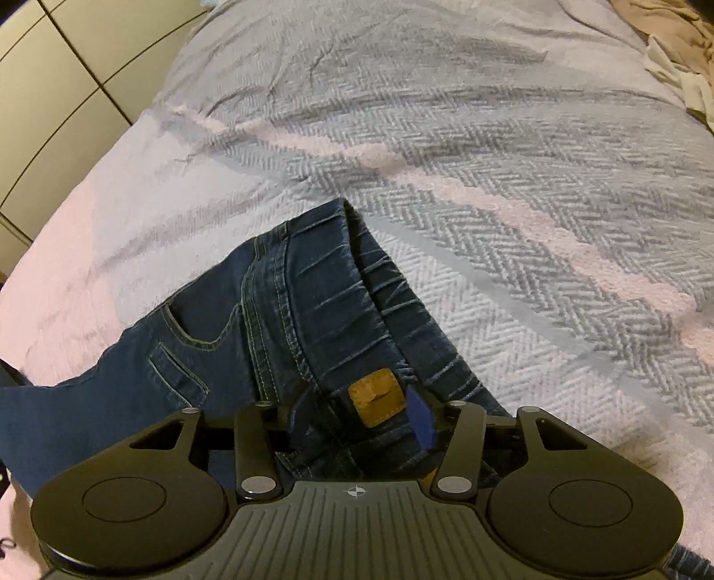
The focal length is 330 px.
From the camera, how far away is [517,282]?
170 millimetres

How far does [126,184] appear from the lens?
0.422m

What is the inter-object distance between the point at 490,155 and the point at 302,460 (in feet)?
0.787

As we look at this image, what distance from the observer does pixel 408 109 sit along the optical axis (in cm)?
26.6

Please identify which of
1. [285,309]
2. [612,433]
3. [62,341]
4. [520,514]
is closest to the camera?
[520,514]

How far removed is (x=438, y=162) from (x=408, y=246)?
0.081 meters

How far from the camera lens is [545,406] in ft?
0.450

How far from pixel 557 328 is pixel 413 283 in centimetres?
8.6

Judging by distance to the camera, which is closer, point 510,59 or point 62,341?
point 510,59

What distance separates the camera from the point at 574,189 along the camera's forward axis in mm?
183

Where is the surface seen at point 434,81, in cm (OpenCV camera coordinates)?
(8.6, -22.6, 27.1)

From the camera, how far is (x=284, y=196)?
26.4cm

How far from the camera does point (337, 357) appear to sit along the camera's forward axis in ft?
0.570

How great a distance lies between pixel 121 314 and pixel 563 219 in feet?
1.247

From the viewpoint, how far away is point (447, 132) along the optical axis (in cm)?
24.0

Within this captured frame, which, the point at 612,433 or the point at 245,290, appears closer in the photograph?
the point at 612,433

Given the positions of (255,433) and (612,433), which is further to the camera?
(612,433)

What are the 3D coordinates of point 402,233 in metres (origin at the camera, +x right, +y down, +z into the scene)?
(0.035, -0.048, 0.210)

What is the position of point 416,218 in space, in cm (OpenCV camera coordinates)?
(4.5, -5.9, 21.3)

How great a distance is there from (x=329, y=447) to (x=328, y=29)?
0.440 m

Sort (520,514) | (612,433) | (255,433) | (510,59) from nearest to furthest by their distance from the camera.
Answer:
(520,514), (255,433), (612,433), (510,59)

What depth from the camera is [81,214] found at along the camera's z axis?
1.530ft

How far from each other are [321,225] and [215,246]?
10.5 centimetres
